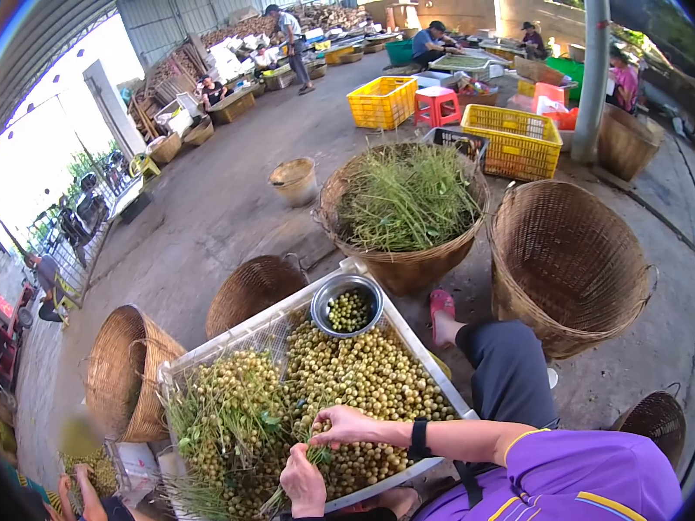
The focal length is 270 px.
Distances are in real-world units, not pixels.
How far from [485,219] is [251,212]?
1.475m

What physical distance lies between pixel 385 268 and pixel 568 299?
792mm

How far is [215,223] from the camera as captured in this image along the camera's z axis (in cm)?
184.6

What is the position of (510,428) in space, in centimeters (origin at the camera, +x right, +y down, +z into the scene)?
(24.3, 25.6, 28.9)

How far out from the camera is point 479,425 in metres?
0.314

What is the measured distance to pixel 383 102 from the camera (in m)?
1.732

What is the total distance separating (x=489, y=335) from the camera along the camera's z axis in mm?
540

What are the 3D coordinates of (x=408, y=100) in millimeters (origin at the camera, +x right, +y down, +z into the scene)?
(498, -1341, 1904)

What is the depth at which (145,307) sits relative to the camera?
60.99 inches

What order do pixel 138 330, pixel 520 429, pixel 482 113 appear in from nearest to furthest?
pixel 520 429 < pixel 138 330 < pixel 482 113

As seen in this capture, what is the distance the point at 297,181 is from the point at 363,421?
1.313 m

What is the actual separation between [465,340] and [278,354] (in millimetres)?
532

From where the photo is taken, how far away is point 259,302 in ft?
4.043

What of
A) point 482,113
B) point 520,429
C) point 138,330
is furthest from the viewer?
point 482,113

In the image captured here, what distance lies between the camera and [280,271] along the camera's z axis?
1.189 m

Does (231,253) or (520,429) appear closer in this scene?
(520,429)

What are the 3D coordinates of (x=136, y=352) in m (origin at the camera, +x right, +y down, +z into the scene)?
(-1.060, 0.458, 0.968)

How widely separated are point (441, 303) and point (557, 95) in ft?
5.798

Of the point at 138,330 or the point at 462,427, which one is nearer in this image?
the point at 462,427

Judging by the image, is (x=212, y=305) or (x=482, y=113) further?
(x=482, y=113)

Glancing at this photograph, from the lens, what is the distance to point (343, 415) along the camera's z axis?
0.414 metres

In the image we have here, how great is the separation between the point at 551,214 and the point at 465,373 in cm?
67.7

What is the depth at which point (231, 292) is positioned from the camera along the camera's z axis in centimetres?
114.2
